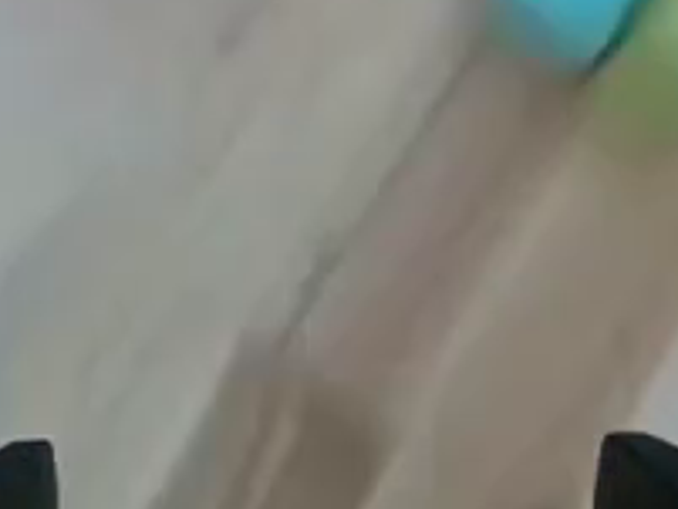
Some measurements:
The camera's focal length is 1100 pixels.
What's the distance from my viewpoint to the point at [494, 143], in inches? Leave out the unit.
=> 10.1
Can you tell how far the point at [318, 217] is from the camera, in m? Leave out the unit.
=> 0.235
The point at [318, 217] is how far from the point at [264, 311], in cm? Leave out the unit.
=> 2.4
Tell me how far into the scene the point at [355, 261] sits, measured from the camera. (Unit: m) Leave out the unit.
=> 0.236
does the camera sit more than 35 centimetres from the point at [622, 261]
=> Nope
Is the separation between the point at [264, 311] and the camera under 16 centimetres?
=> Nope
